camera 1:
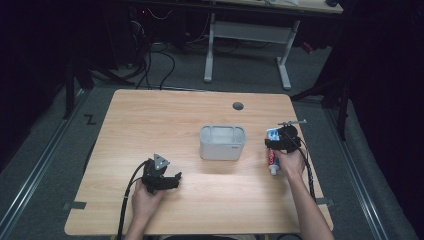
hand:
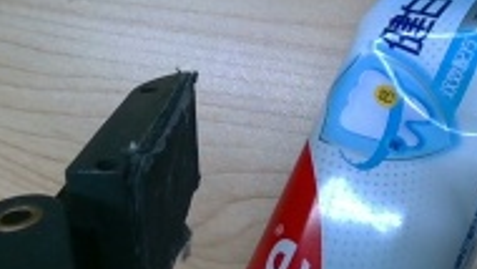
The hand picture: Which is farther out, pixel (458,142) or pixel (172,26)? pixel (172,26)
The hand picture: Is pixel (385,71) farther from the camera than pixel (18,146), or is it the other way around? pixel (18,146)
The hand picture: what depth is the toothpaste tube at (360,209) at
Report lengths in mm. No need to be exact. 111
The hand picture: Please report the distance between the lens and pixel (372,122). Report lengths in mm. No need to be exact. 117
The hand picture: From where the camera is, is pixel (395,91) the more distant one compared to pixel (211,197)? no
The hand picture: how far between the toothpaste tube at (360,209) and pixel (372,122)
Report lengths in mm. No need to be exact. 20
